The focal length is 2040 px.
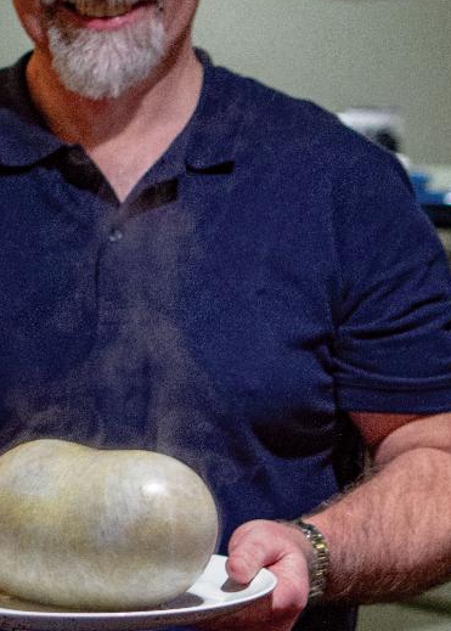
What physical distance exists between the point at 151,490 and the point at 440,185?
306 cm

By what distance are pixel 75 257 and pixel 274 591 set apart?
0.36 meters

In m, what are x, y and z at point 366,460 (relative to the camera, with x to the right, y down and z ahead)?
(0.11, 0.12, 1.64)

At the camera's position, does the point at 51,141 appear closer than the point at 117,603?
No

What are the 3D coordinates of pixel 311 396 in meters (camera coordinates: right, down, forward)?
(0.06, 0.06, 1.54)

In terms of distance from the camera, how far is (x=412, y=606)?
10.0 ft

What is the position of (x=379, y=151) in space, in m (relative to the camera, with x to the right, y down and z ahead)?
(0.12, -0.13, 1.62)

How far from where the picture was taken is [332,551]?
1.45 m

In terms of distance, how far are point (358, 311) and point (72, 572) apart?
38 cm

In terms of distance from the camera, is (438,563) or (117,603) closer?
(117,603)

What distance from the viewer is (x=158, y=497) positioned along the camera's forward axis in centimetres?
130

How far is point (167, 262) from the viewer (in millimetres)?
1539

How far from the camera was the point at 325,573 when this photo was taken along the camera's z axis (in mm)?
1439

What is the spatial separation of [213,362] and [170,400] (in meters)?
0.04

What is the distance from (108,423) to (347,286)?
0.21 m

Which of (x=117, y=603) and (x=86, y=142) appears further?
(x=86, y=142)

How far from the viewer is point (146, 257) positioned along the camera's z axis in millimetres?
1544

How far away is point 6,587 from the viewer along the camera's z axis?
1.30 metres

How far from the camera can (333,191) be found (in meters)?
1.58

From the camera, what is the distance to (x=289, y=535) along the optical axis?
1.36 metres

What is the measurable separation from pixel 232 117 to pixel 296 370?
0.71 ft
